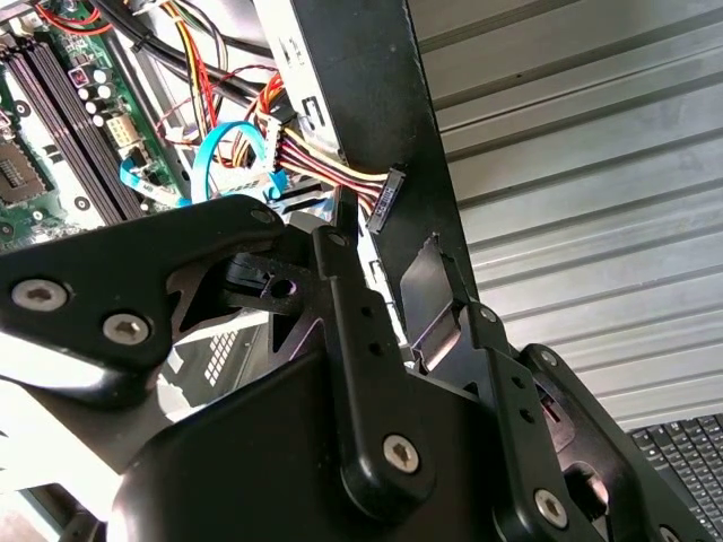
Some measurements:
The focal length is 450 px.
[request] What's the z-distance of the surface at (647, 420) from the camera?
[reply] 18.3 inches
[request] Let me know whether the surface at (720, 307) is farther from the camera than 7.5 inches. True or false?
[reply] true
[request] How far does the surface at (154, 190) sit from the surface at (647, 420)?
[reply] 20.3 inches
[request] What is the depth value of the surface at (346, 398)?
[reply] 2.8 inches
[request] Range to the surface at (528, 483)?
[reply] 2.9 inches
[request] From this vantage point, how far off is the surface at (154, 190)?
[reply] 11.4 inches
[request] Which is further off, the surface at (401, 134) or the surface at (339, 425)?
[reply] the surface at (401, 134)
